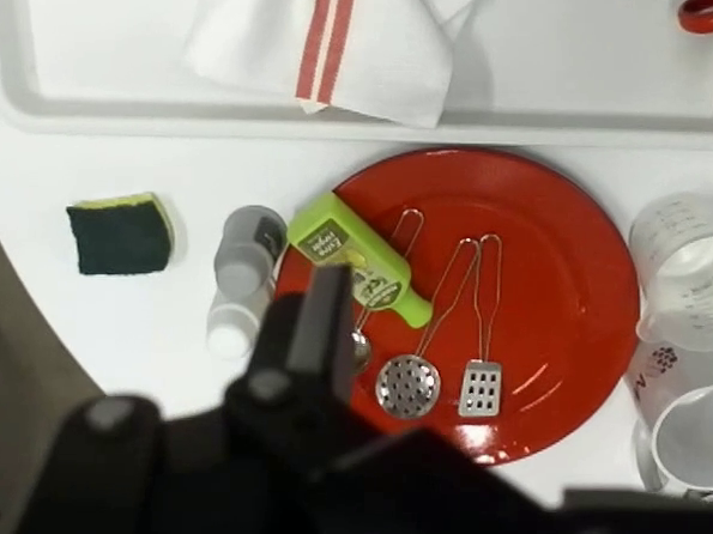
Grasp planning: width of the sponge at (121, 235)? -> 2.8 inches
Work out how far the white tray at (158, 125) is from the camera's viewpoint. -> 22.4 inches
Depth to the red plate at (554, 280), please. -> 23.6 inches
